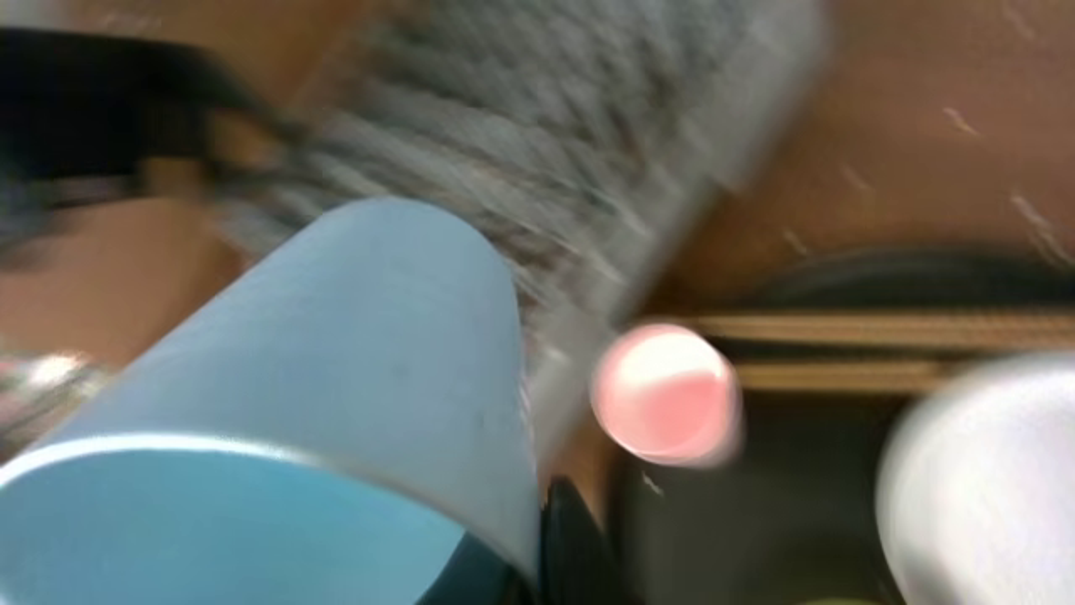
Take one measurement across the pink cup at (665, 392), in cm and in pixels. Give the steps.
Real span ≈ 8.2 cm
Edges: (665, 325), (665, 464)
Apparent span = 464 − 325 = 139 px
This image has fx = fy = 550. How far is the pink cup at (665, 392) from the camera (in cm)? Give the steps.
Distance = focal length × real span ÷ apparent span = 550 × 8.2 ÷ 139 = 32.4 cm
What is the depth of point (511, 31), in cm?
57.8
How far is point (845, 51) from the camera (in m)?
0.446
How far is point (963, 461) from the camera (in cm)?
29.9
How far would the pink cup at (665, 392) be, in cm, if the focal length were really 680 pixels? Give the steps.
Distance = focal length × real span ÷ apparent span = 680 × 8.2 ÷ 139 = 40.1 cm
